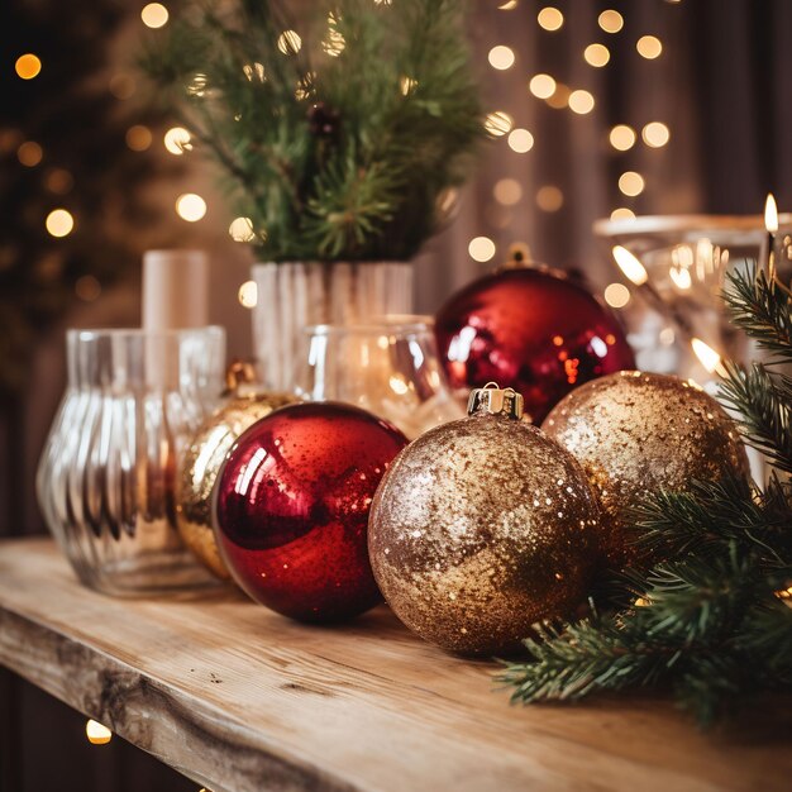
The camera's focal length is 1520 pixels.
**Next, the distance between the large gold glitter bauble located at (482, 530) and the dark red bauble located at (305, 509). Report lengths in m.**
Approximately 0.082m.

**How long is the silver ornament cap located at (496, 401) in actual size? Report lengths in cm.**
I'd put the silver ornament cap located at (496, 401) at 2.0cm.

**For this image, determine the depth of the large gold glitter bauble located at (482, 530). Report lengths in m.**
Estimated at 0.510m.

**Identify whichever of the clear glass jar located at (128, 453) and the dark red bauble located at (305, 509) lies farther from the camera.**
The clear glass jar is further.

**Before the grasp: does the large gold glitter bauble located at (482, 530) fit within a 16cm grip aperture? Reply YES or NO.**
YES

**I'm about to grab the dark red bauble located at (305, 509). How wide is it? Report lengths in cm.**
That'd be about 8.0cm.

